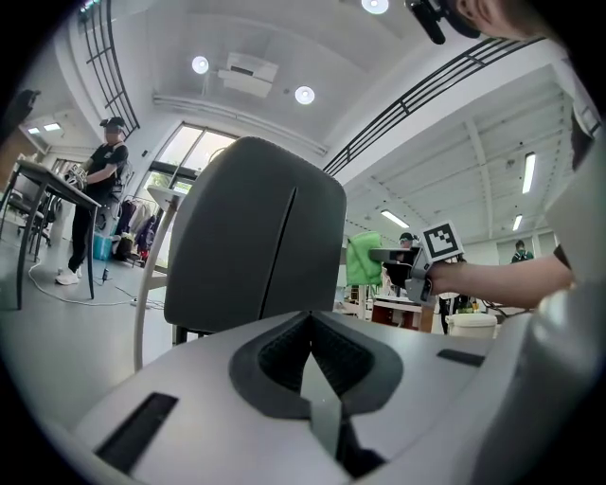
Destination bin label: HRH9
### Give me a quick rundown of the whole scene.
It's a wide fisheye view of a bright, high-ceilinged indoor workspace with railings along an upper level. A dark chair back fills the middle, and an arm on the right reaches in with a gripper device. Other people are in the background, including one standing by a table on the left.

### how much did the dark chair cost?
Can't tell from the photo.

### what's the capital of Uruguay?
Montevideo

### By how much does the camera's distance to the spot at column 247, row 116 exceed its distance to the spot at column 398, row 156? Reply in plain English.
The extra depth of the spot at column 247, row 116 over the spot at column 398, row 156 is 1605 mm.

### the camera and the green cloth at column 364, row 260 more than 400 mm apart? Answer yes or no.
No

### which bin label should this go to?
It should go to the bin labelled HRH9.

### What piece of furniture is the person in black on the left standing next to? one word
Table

